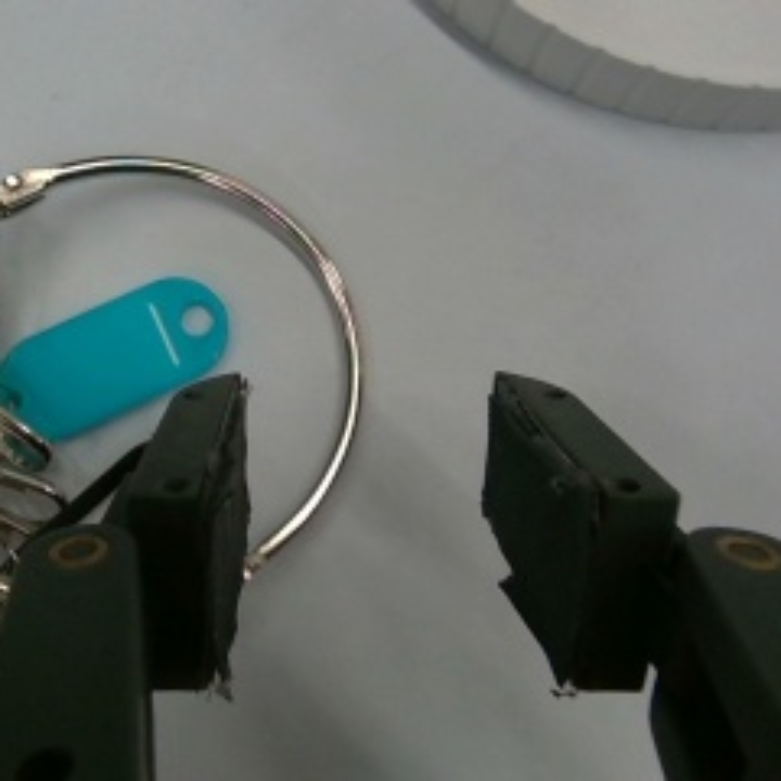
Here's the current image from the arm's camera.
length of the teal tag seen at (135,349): 0.044m.
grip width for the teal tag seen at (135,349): 0.021m.
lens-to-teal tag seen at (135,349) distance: 0.140m.
